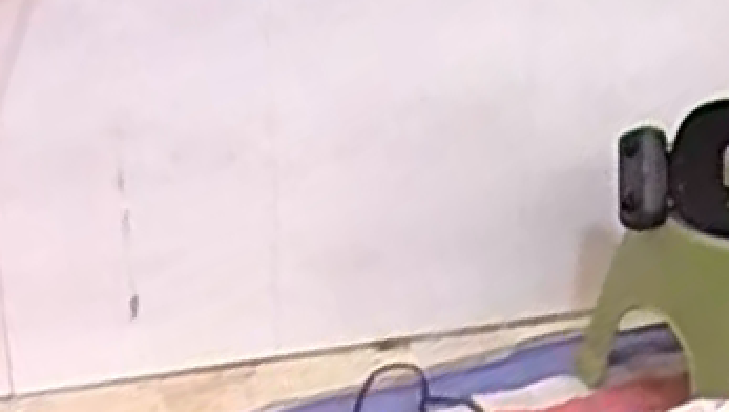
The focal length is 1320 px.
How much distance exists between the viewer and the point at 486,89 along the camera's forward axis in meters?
1.584

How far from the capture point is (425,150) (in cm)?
161.9

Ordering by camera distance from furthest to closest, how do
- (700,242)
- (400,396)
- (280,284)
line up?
(280,284) > (400,396) > (700,242)

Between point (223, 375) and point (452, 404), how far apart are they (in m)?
0.297

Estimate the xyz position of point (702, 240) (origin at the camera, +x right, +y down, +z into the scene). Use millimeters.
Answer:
(343, 35, 1356)

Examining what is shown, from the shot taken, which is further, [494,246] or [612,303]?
[494,246]

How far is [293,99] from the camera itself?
1564 millimetres

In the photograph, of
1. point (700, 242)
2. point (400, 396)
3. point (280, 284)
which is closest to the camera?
point (700, 242)

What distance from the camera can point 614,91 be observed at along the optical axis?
1593 mm

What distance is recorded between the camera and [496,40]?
1.560 metres

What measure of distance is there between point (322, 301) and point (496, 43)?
39.8 centimetres

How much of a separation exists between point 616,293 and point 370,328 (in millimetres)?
351

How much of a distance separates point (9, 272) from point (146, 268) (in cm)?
16.3

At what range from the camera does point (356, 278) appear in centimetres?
167.7

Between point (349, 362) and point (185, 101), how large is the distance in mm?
373

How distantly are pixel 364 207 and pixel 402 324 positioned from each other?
0.522ft

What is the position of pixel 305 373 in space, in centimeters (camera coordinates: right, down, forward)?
(-7.2, 20.4, 162.1)

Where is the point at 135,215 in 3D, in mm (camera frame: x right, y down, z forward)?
(-269, 11, 1548)

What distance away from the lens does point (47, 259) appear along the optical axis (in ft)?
5.162

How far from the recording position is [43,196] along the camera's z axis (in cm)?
152.5

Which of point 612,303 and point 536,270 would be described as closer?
point 612,303

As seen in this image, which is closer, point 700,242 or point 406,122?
point 700,242

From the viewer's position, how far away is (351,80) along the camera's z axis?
156.3 centimetres
